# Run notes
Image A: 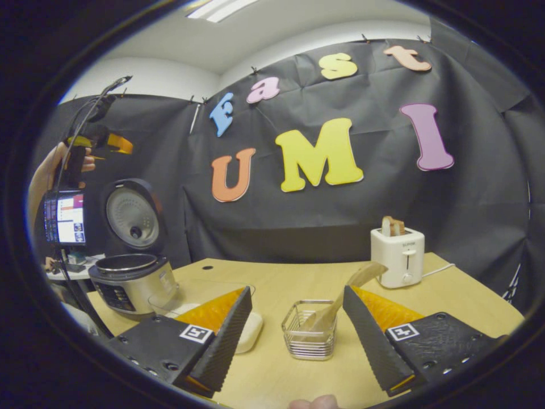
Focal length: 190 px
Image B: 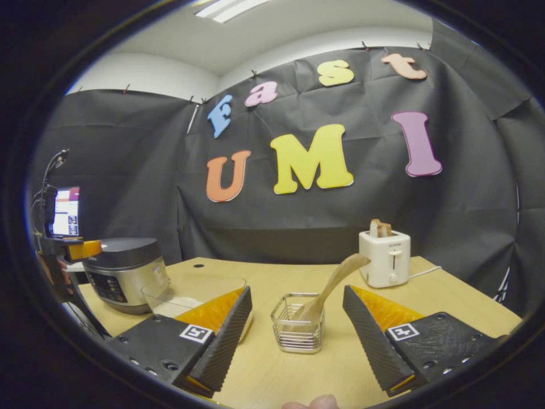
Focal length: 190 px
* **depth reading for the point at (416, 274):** 0.416 metres.
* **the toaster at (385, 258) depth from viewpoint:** 0.405 metres.
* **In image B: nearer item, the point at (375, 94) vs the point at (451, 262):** The point at (451, 262).
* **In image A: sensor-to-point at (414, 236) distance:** 0.373 metres.
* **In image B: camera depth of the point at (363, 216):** 0.639 metres.
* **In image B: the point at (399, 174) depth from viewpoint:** 0.562 metres.
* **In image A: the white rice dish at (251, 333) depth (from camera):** 0.247 metres.
